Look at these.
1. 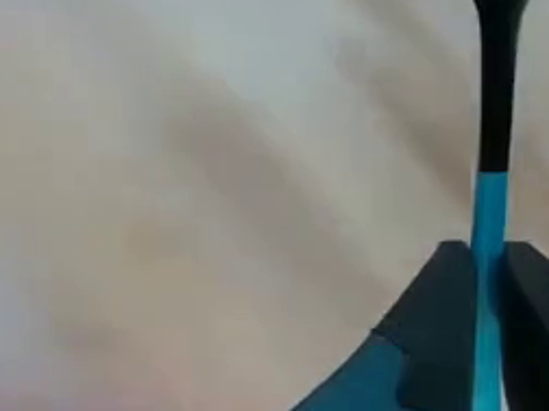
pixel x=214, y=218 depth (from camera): 232 millimeters
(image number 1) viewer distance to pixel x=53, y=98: 249 millimeters
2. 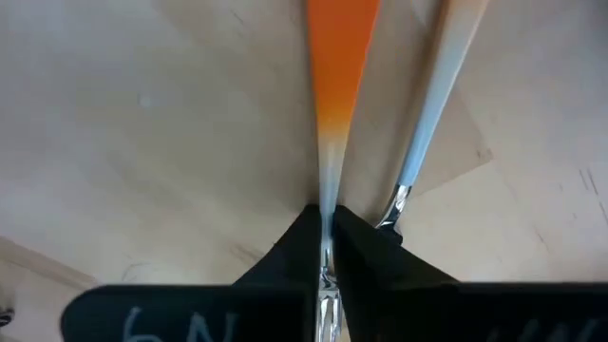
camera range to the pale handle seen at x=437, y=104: 81 millimeters
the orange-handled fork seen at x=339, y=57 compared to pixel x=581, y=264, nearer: The orange-handled fork seen at x=339, y=57
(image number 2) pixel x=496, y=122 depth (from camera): 85 millimeters
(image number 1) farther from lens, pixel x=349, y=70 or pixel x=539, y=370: Pixel x=349, y=70
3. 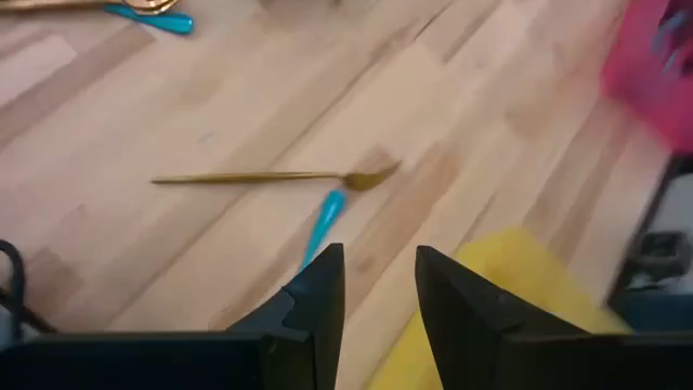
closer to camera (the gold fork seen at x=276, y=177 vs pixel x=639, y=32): The gold fork seen at x=276, y=177
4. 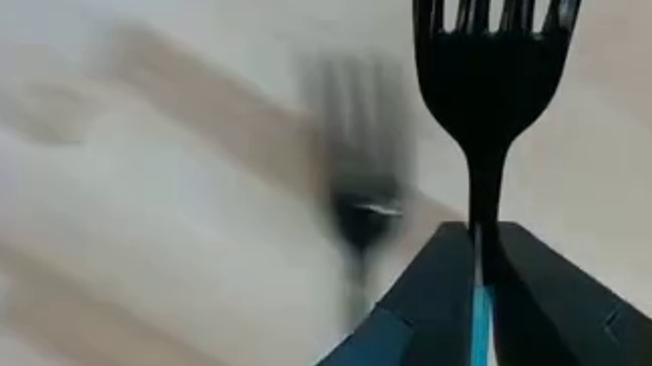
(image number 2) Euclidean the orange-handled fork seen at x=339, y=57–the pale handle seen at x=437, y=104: 30 millimeters
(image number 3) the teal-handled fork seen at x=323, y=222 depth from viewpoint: 316 millimeters
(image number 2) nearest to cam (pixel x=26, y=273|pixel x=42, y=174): Pixel x=42, y=174
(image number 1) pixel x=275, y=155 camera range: 220 millimeters
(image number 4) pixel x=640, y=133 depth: 152 millimeters
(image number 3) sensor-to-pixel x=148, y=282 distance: 265 millimeters
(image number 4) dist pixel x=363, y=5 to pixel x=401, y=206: 52 millimeters
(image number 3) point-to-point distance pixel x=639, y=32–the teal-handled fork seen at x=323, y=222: 478 millimeters
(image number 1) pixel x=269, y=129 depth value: 219 millimeters
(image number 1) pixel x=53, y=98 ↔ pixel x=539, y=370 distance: 205 millimeters
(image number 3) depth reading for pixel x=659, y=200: 460 millimeters
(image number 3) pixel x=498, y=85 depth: 409 millimeters
